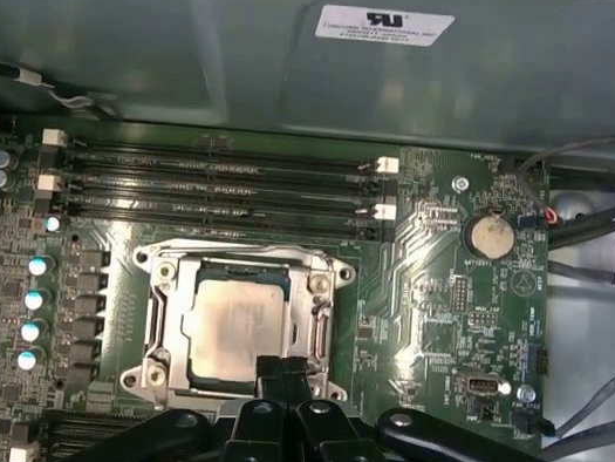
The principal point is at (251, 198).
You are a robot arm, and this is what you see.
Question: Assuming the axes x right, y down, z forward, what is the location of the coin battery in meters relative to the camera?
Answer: [0.108, 0.018, 0.212]

